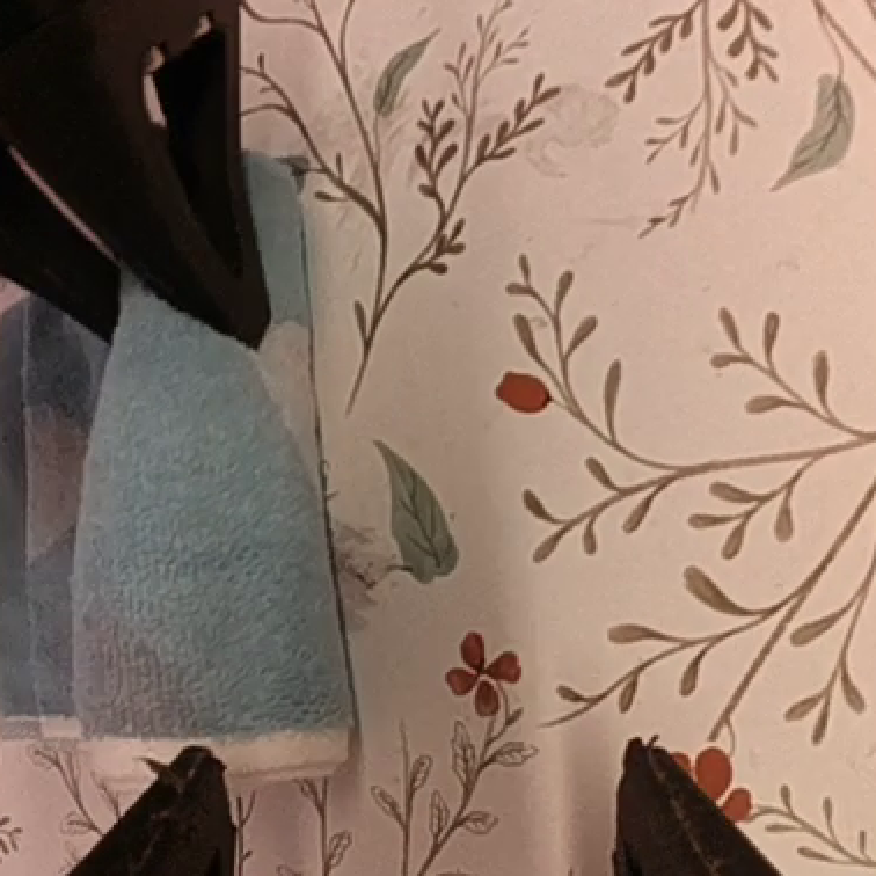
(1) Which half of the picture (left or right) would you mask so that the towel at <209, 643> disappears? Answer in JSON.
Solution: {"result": "left"}
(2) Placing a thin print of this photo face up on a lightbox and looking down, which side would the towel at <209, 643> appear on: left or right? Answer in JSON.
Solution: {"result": "left"}
